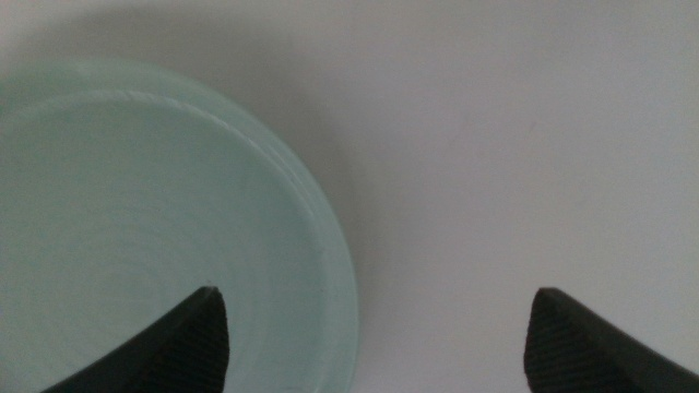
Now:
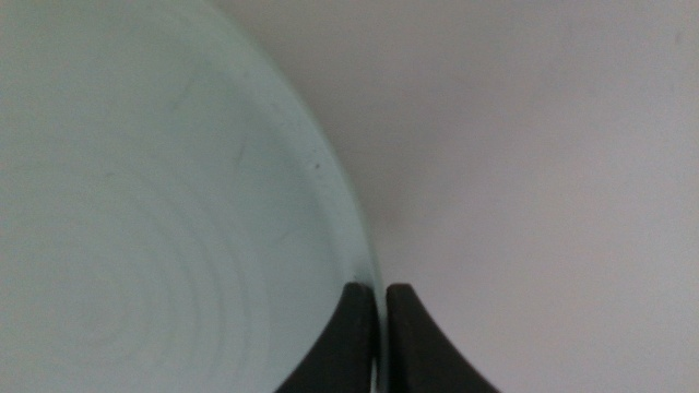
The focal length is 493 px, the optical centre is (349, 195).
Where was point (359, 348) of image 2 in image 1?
on the gripper
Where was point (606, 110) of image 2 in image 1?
[491, 151]
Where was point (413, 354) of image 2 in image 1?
on the gripper
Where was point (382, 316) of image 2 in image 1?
on the gripper
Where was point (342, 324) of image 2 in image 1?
on the gripper
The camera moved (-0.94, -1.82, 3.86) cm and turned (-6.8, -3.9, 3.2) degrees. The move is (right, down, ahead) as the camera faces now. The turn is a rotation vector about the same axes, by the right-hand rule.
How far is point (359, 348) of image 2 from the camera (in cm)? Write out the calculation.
Match in image 1: it moves with the camera, so can't triangulate
Estimated depth: about 8.8 cm
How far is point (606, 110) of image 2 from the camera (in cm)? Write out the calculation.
Match in image 1: (491, 151)
Lens distortion: small
With the camera's turn undone = (491, 151) rotated by (6.8, 3.9, -3.2) degrees = (527, 80)
Shift in x = 527 - 606 = -79 px
Pixels from centre = 527 - 349 = 178 px
Depth = (focal length * move right - pixels from centre * move ahead) / shift = (493 * (-0.94) - 178 * 3.86) / (-79) = (-463.42 - 687.08) / (-79) = -1150.5 / (-79) = 14.6 cm
